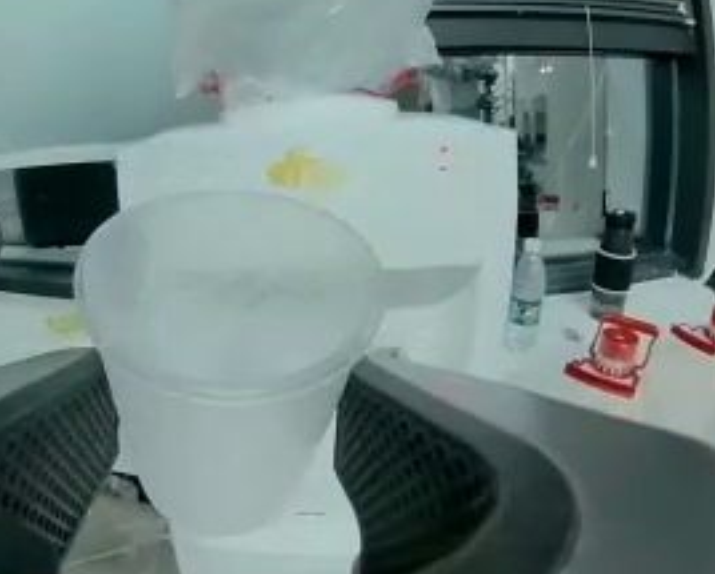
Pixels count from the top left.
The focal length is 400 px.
### What distance is the dispenser located at (x=321, y=174) from the camera at? Measure in mm.
approximately 268 millimetres

### Could you estimate how far the spot at (x=542, y=182) is from the camera? Measure in mm.
approximately 1500 millimetres

### Does the spot at (x=580, y=132) or the spot at (x=78, y=137) sit farther from the camera?
the spot at (x=580, y=132)

